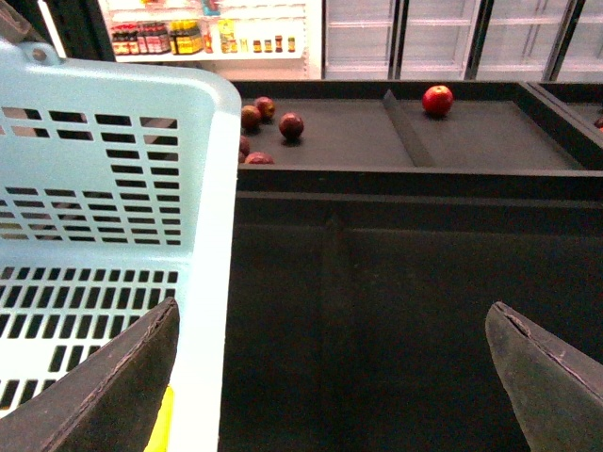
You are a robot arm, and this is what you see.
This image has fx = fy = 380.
whats closer to the camera the basket wall at (203, 236) or point (32, 245)
=> basket wall at (203, 236)
Find the real distance, not the image one, between point (168, 209) and the basket wall at (203, 236). Measure in cm.
=> 16
What's the distance from my viewpoint to point (78, 350)? Measure in cm.
=> 32
Which is the more faraway one, point (133, 387) or point (89, 110)?
=> point (89, 110)
